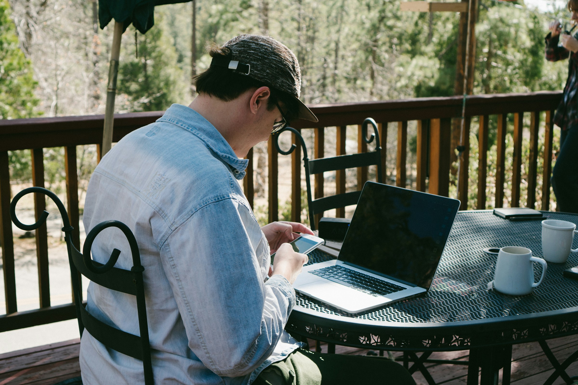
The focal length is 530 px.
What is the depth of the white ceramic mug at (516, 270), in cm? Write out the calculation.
Edge pixels: (495, 270), (546, 270)
True size ≈ 12.9 cm
Apparent size = 546 - 495 = 51 px
Distance from the camera = focal length · true size / apparent size = 530 · 12.9 / 51 = 134.1 cm
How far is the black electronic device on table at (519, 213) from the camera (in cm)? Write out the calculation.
Edge pixels: (493, 214), (542, 214)
True size ≈ 19.5 cm
Apparent size = 542 - 493 = 49 px
Distance from the camera = focal length · true size / apparent size = 530 · 19.5 / 49 = 210.9 cm
